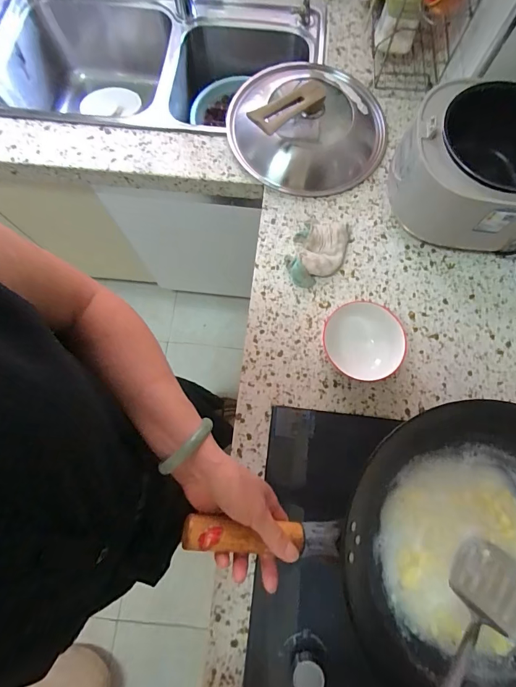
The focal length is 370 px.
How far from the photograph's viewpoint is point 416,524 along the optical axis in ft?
1.598

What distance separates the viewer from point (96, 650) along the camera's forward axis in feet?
3.870

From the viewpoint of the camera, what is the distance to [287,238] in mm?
678

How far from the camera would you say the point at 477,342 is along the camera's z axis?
63.2 centimetres

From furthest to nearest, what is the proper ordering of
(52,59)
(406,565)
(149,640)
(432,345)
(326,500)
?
(149,640), (52,59), (432,345), (326,500), (406,565)

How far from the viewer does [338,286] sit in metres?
0.659

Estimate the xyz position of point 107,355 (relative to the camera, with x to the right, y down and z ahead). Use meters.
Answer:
(-0.150, 0.010, 0.377)

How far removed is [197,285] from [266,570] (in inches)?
38.76

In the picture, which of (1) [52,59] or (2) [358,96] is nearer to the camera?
(2) [358,96]

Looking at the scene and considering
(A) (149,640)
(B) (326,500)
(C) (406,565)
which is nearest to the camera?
(C) (406,565)

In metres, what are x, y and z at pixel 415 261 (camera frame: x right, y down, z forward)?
(0.293, -0.154, 0.668)

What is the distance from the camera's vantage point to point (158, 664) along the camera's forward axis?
1.201 meters

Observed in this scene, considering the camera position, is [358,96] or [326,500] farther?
[358,96]

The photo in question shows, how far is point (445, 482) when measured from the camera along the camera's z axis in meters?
0.497

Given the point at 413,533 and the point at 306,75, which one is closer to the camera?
the point at 413,533

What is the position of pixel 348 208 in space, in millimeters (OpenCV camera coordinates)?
(176, -262, 689)

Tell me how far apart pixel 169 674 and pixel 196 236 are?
128.0 cm

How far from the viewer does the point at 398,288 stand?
25.86 inches

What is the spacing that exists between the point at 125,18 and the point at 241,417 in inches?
39.23

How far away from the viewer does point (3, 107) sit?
0.735 meters

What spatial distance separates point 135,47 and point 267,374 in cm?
93.3

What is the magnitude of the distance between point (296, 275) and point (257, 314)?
0.098 meters

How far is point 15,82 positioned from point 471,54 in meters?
0.980
